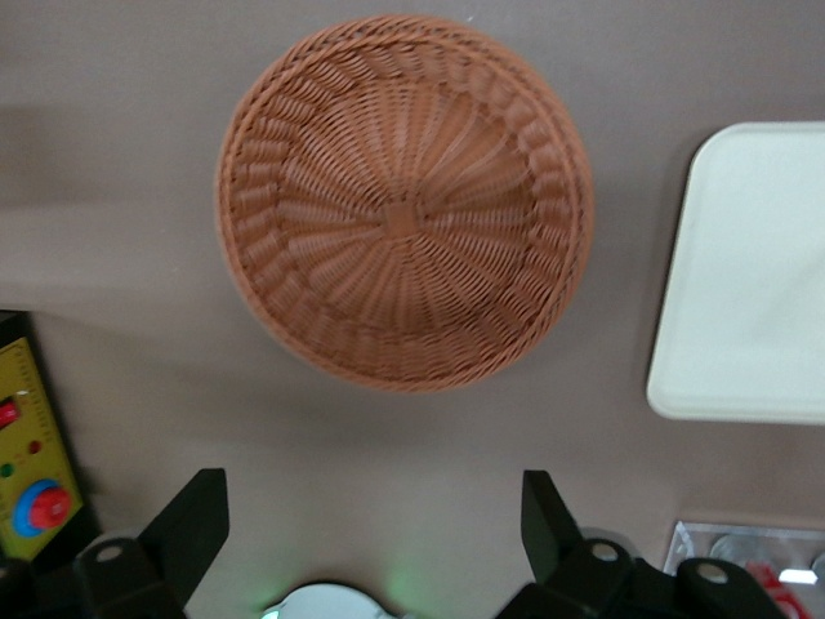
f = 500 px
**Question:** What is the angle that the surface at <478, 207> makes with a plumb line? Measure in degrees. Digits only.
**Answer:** 88

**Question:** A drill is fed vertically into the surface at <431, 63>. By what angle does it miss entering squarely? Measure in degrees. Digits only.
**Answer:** 63

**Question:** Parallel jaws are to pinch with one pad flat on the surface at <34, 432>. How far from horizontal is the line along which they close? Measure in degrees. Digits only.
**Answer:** 1

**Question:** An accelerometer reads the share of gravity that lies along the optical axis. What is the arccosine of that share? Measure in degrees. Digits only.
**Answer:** 24

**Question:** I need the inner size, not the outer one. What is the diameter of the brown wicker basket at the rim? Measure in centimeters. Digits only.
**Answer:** 27.2

